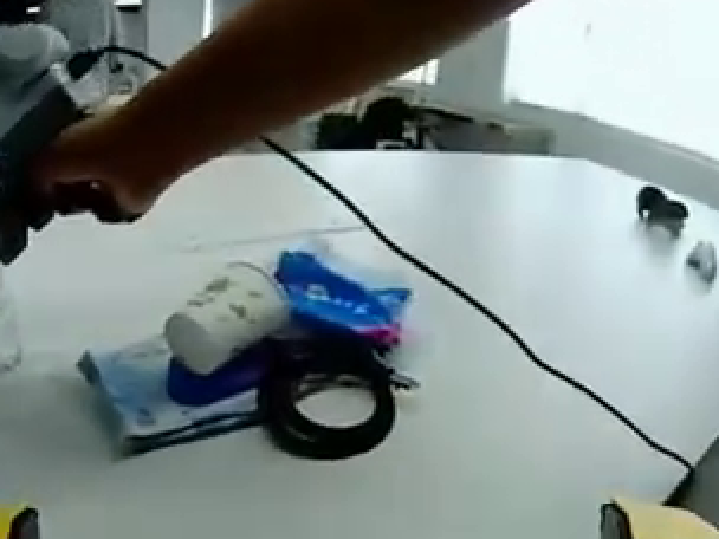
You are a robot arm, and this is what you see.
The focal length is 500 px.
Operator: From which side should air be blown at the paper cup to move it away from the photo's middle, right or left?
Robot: right
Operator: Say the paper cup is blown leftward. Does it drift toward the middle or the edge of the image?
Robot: the edge
